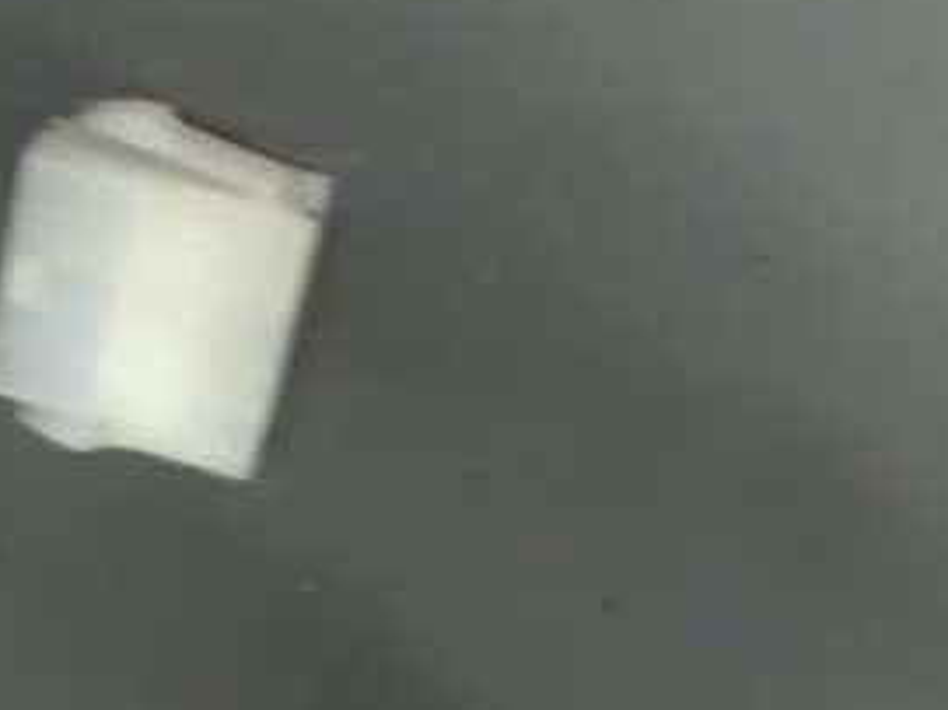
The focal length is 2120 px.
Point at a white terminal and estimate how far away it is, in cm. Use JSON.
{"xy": [162, 243], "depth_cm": 17.5}
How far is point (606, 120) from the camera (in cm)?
17.7
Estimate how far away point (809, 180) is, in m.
0.178
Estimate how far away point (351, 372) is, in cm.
18.8
